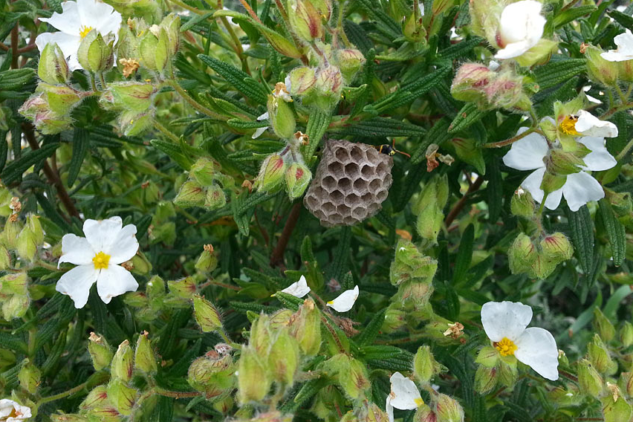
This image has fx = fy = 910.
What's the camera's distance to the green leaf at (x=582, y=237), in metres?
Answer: Approx. 0.308 m
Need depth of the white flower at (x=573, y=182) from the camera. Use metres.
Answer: Approx. 0.294 m
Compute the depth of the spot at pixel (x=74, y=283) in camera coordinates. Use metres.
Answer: Approx. 0.310 m
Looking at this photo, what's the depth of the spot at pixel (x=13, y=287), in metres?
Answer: Approx. 0.295 m
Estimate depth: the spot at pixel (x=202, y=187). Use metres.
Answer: Approx. 0.289 m
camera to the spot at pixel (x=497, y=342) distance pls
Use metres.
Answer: Approx. 0.304 m
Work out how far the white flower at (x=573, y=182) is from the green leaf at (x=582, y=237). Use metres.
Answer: Approx. 0.025 m
